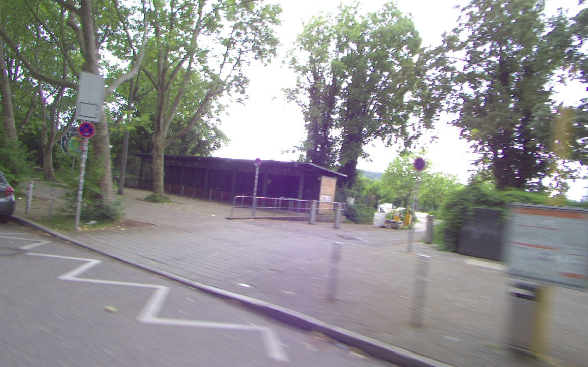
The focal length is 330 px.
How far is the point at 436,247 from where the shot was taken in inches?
508

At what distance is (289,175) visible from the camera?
75.2 feet

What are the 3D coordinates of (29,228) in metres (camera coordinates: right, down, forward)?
(-7.06, 1.15, 8.77)

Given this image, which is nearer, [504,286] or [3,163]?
[504,286]

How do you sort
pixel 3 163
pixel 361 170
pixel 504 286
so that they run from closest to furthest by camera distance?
pixel 504 286, pixel 3 163, pixel 361 170

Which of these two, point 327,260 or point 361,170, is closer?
point 327,260

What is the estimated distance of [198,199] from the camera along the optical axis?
26.3 m

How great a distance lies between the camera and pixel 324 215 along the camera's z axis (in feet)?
72.0

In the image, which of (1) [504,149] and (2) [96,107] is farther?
(1) [504,149]

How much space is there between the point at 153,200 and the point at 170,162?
11.5m

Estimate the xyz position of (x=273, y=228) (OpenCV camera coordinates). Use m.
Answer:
(-0.81, 1.71, 12.94)

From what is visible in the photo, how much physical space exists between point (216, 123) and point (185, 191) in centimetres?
1187

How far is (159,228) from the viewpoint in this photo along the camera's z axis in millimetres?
10098

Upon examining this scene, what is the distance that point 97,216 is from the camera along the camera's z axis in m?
9.47

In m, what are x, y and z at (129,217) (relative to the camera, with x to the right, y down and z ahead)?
(-5.78, 1.16, 11.58)

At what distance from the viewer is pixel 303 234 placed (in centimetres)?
1228

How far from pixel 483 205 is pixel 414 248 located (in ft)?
9.01

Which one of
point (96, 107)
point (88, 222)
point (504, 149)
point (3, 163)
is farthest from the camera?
point (504, 149)

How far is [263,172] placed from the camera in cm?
2415

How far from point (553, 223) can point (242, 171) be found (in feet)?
73.3

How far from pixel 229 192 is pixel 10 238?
67.5ft

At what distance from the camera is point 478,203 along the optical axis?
38.4 ft

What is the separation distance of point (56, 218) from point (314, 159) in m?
24.0
